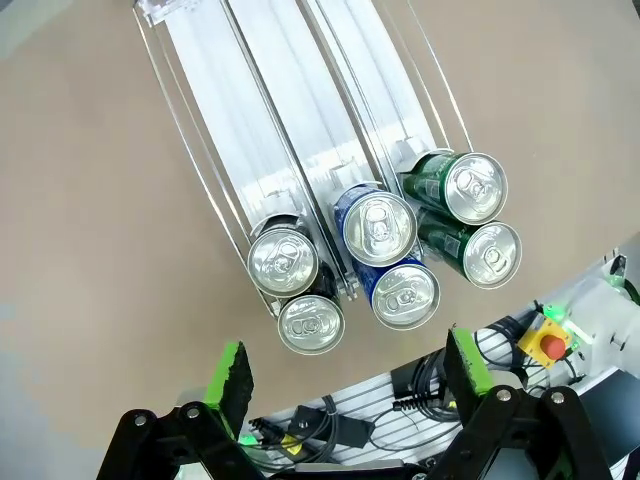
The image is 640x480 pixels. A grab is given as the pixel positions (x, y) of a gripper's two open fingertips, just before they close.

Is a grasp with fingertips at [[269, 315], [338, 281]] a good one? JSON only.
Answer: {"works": true}

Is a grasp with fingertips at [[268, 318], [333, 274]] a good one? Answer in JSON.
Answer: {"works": true}

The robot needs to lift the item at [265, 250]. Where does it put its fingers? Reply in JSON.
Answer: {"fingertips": [[263, 295], [333, 267]]}

